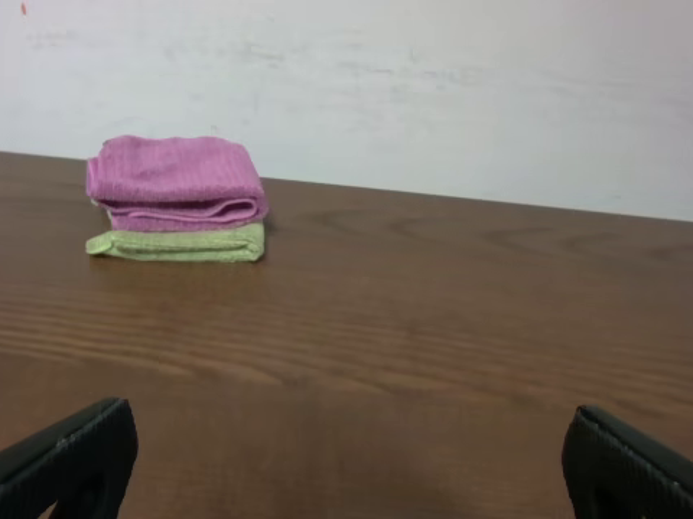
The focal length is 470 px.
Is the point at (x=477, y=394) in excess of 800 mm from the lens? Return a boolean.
false
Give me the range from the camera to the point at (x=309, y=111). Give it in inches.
23.2 in
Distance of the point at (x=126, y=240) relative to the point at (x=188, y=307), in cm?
9.5 cm
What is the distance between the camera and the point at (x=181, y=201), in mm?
429 mm
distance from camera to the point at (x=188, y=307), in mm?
383 mm
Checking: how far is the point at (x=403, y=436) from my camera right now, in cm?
29.7 cm
